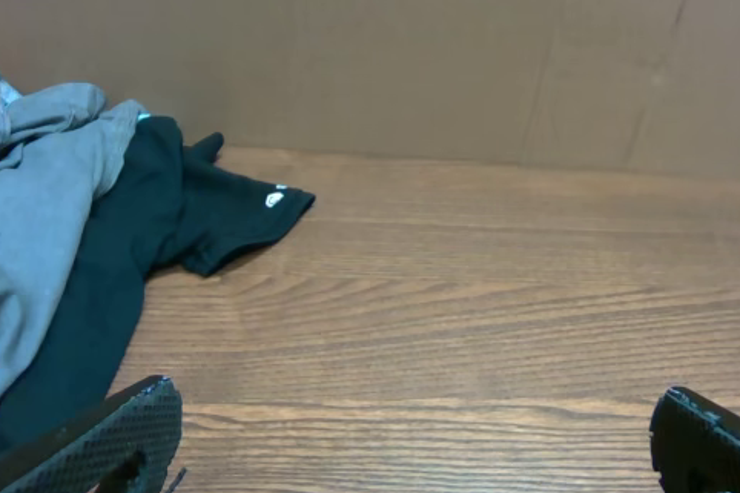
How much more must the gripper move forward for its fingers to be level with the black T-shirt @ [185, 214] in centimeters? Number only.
31.9
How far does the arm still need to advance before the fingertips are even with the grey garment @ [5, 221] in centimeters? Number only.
22.4
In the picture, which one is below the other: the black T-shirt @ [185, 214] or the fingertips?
the fingertips
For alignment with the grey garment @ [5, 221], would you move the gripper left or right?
left
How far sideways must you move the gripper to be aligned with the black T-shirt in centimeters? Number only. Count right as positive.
-20.4
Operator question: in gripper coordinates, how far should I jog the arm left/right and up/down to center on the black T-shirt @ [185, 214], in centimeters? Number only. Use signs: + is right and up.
[-20.4, -10.6]
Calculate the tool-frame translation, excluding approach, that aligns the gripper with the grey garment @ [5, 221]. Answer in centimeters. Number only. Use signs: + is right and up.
[-27.5, -6.8]
